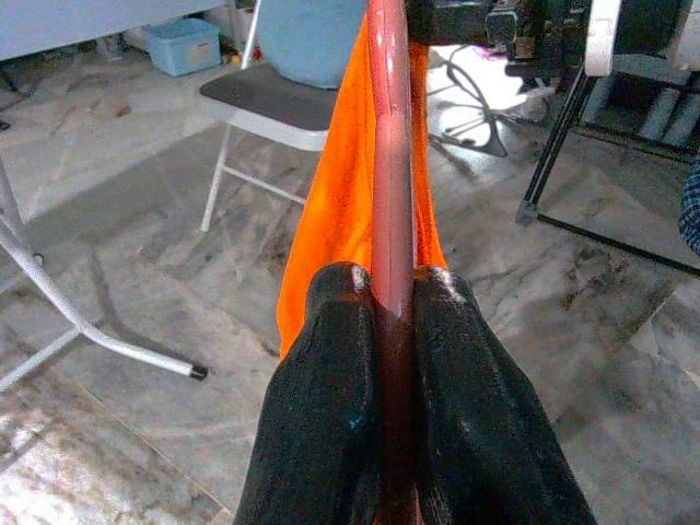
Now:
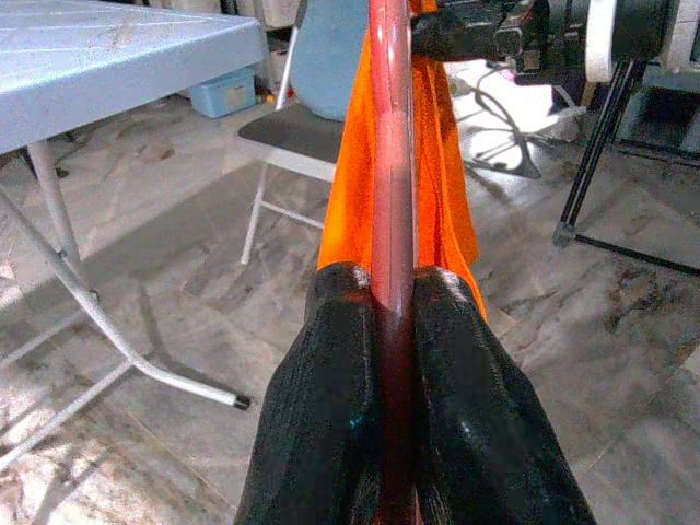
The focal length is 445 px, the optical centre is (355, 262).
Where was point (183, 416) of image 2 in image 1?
[135, 386]
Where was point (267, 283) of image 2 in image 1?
[228, 252]
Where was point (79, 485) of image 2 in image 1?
[21, 456]
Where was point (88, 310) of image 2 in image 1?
[31, 274]
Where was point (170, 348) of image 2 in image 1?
[123, 316]
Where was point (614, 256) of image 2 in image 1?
[572, 236]
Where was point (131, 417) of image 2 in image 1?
[80, 386]
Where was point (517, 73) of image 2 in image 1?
moved
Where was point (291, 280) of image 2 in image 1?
[253, 249]
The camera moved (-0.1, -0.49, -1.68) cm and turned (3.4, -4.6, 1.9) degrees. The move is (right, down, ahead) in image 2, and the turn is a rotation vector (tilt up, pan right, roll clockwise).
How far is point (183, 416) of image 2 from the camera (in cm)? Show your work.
In image 1: (135, 386)
Lens distortion: small
Corrected for the turn = (135, 386) rotated by (-3.4, 4.6, -1.9) degrees = (179, 417)
Disparity in x = 179 - 183 = -4 px, too small to triangulate
Depth by eye ≈ 90.8 cm
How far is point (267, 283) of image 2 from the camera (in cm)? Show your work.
In image 1: (228, 252)
Lens distortion: small
Corrected for the turn = (228, 252) rotated by (-3.4, 4.6, -1.9) degrees = (266, 282)
Disparity in x = 266 - 267 = -1 px, too small to triangulate
Depth by eye ≈ 120.2 cm
